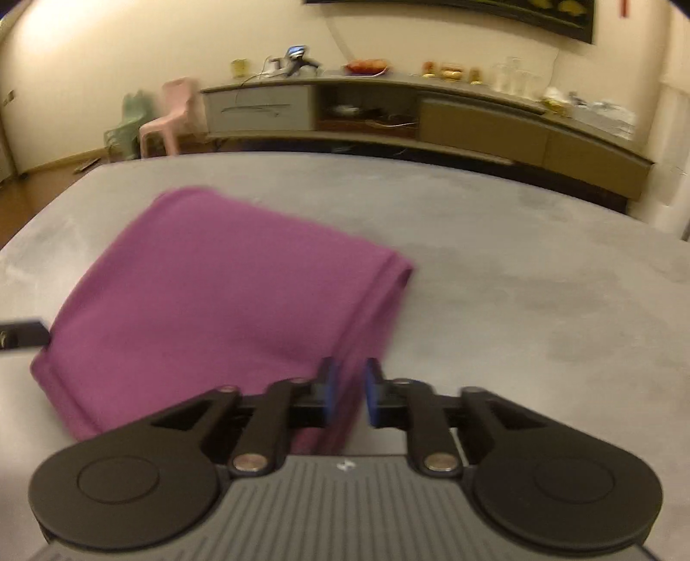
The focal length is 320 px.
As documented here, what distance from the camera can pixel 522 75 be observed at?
1.086 metres

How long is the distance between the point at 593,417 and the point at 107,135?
11.055ft

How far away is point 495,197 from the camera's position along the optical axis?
1.410 ft

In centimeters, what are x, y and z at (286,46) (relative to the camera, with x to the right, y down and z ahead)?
(-34.4, -143.5, 139.9)

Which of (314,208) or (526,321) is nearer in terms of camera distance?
(526,321)

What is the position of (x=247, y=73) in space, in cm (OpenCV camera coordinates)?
(-61.3, -138.4, 155.7)

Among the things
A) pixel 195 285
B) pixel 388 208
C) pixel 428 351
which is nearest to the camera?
pixel 195 285

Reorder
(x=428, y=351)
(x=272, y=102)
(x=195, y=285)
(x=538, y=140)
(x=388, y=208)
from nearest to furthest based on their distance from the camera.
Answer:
(x=195, y=285) → (x=428, y=351) → (x=388, y=208) → (x=538, y=140) → (x=272, y=102)

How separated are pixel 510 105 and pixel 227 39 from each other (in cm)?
166.2

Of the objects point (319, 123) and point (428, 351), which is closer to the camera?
point (428, 351)

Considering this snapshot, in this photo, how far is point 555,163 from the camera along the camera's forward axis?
3.683 ft

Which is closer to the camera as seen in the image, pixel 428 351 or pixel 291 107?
pixel 428 351

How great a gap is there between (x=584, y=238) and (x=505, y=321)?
23.8 cm

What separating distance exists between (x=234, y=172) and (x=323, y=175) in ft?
0.561

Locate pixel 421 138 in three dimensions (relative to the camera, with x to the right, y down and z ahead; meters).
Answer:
(0.332, -0.713, 1.283)

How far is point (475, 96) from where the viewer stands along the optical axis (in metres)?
1.117

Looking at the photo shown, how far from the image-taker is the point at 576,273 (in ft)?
1.020

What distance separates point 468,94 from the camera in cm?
112.4

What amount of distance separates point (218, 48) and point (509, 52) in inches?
66.61

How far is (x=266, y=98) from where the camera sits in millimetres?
1337

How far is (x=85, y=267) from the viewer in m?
0.356

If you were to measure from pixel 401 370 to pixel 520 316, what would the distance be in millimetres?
131

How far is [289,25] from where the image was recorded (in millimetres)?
1295
